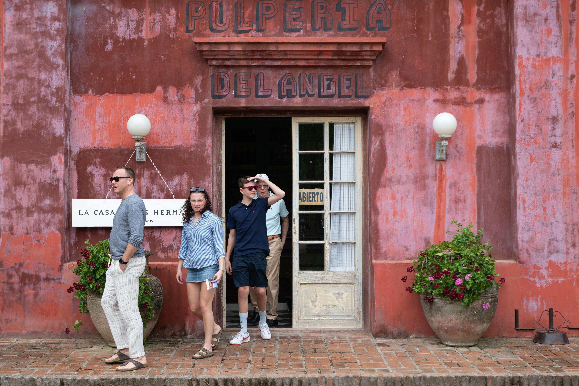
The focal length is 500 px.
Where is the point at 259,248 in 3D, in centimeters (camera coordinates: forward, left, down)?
(573, 34, 63)

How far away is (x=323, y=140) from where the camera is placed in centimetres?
659

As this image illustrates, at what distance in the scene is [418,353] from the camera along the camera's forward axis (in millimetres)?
5430

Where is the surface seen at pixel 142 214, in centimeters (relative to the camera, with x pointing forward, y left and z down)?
(482, 140, 20)

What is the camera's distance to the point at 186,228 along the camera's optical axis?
17.5 ft

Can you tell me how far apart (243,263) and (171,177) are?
1471 mm

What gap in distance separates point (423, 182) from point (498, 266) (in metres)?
1.34

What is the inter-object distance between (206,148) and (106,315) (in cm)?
231

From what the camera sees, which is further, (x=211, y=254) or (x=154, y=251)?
(x=154, y=251)

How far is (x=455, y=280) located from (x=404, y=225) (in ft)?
3.49

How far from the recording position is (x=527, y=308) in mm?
6078

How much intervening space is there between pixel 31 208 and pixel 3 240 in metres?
0.51

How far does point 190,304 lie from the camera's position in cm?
528

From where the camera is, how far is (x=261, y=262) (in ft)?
18.8

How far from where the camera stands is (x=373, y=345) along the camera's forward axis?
5.73 metres

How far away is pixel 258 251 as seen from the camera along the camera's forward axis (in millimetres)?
5730

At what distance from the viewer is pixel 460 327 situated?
548 centimetres

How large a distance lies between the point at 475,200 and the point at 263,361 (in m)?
3.24

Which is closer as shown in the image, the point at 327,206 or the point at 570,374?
the point at 570,374

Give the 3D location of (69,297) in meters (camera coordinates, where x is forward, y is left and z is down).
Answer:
(6.12, 2.66, 1.26)

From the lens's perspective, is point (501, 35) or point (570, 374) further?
point (501, 35)
